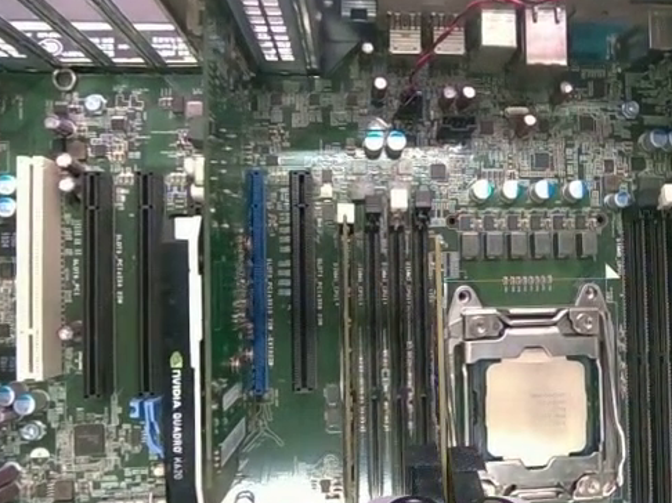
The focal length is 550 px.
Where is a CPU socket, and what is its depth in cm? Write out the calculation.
Position in the image: (531, 383)
Endpoints: (534, 308), (538, 500)
Size in the image = √((538 - 534)² + (500 - 308)²) = 192 px
Actual size ≈ 8.1 cm
Distance = focal length × actual size / size in the image = 550 × 8.1 / 192 = 23.2 cm
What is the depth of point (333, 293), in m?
0.229
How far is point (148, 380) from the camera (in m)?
0.216
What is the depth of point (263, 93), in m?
0.230
